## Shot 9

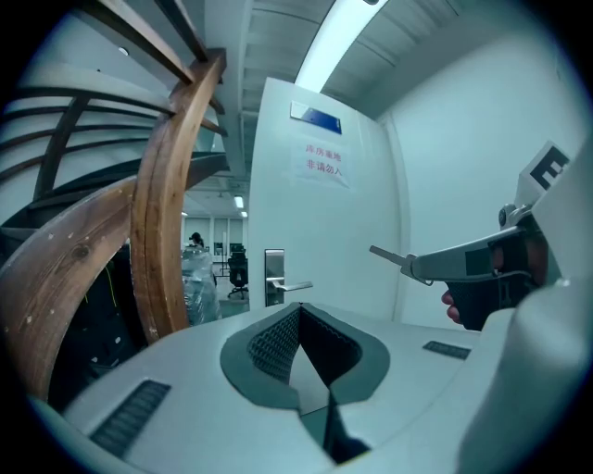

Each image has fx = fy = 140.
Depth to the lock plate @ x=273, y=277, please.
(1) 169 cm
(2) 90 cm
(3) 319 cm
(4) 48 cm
4
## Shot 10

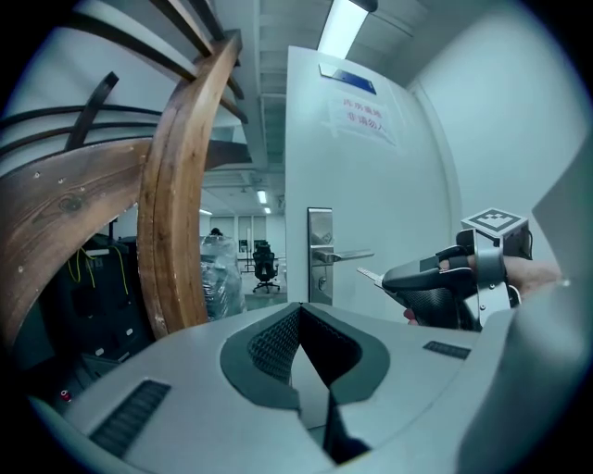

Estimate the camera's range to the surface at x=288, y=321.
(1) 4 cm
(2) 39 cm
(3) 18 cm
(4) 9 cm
4
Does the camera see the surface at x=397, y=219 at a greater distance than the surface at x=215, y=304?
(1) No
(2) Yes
1
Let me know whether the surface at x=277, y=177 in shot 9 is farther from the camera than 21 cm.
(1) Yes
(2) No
1
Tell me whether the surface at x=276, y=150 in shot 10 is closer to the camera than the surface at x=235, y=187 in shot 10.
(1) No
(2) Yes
2
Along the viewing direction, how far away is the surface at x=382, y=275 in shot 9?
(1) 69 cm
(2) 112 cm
1
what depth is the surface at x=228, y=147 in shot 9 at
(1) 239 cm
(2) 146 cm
2
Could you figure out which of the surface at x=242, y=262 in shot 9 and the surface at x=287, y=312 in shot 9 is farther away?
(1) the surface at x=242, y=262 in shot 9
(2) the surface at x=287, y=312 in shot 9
1
